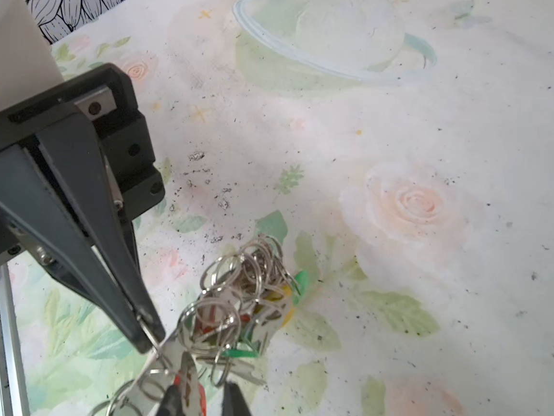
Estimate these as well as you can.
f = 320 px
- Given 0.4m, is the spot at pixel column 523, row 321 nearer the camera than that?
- Yep
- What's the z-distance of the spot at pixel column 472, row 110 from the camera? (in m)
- Around 0.362m
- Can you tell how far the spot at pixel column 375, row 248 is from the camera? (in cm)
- Around 30.0cm
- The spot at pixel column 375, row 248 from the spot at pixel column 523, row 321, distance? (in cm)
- Around 10.1cm
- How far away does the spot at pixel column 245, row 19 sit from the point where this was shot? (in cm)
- Around 46.2cm
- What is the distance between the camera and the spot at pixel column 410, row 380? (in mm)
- Around 254mm
